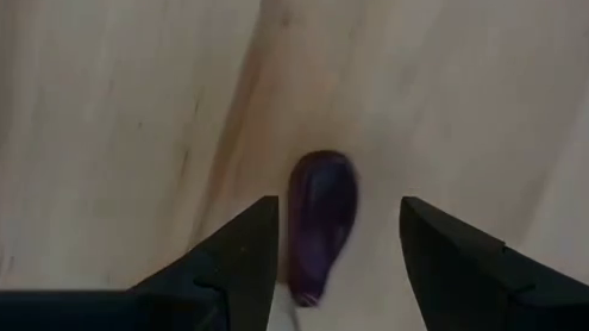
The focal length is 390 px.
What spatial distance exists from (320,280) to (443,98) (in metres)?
0.083

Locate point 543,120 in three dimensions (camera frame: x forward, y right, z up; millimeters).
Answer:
(157, 105, 19)

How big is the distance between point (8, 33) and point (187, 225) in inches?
3.26

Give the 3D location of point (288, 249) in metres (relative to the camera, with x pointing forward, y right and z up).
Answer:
(0.139, -0.002, -0.030)

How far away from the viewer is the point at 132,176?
13.5 cm

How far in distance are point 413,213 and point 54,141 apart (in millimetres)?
116

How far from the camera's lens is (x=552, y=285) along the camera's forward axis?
0.196 feet

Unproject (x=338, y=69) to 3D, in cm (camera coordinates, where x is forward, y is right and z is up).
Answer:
(13.9, 1.6, 3.5)

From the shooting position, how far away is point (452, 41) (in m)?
0.144

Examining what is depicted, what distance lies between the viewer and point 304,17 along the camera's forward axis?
13.3 cm

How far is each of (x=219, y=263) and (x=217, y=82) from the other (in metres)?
0.080

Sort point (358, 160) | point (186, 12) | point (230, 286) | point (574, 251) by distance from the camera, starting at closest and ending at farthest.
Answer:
1. point (230, 286)
2. point (186, 12)
3. point (358, 160)
4. point (574, 251)

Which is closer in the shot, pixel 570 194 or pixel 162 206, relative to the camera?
pixel 162 206

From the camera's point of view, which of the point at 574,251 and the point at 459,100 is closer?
the point at 459,100

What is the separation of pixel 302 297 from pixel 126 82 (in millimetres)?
95

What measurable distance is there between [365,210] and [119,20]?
110 mm

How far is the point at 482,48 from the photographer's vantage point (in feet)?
0.480

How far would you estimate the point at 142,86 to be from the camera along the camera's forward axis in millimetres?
130

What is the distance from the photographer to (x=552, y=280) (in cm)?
6.2

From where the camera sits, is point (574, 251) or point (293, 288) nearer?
point (293, 288)

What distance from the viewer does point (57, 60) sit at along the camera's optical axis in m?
0.124

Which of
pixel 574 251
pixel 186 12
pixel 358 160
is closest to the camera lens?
pixel 186 12

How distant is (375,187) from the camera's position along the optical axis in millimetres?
151
